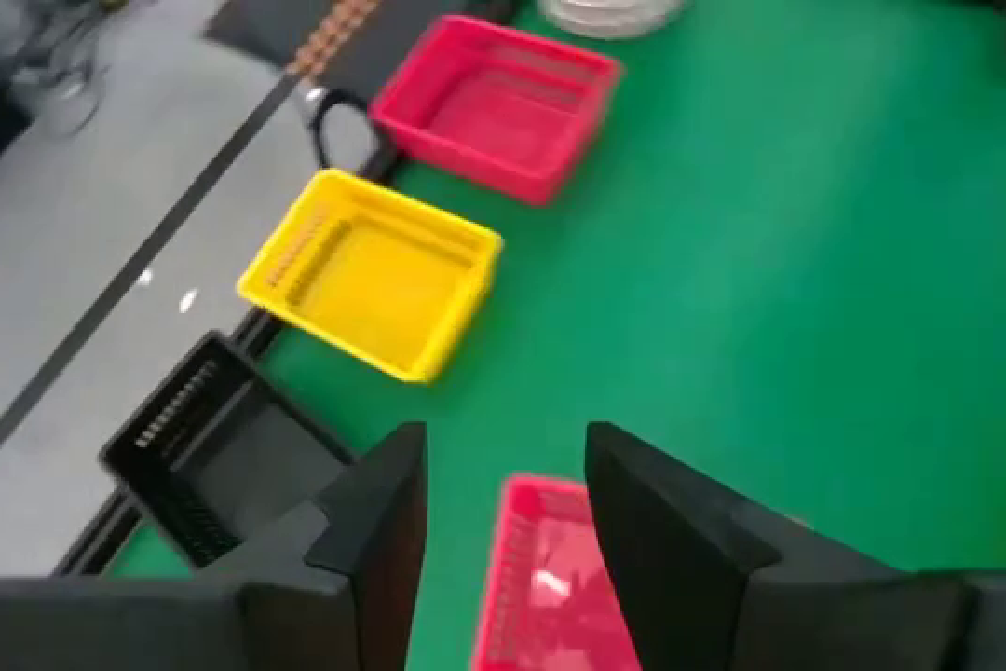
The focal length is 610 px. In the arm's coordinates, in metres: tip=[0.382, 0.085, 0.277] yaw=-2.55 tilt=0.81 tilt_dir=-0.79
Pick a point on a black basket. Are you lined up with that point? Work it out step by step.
Black basket: at (215, 448)
Spot straight below the gripper: (571, 570)
Error right in the picture: about -0.241 m
Error up in the picture: about 0.085 m
Picture right, in the arm's axes = (cos(yaw), sin(yaw)) = (cos(-2.55), sin(-2.55)) = (-0.830, -0.558)
Picture up, in the arm's axes = (-sin(yaw), cos(yaw)) = (0.558, -0.830)
Move = error right * picture right + error up * picture up = -0.241 * (-0.830, -0.558) + 0.085 * (0.558, -0.830) = (0.247, 0.064) m
Goal = tip + move = (0.382, 0.085) + (0.247, 0.064) = (0.629, 0.149) m
Distance to move = sqrt(0.247^2 + 0.064^2) = 0.255 m
Lined up (within 0.02 m)? 0.255 >= 0.02, so no
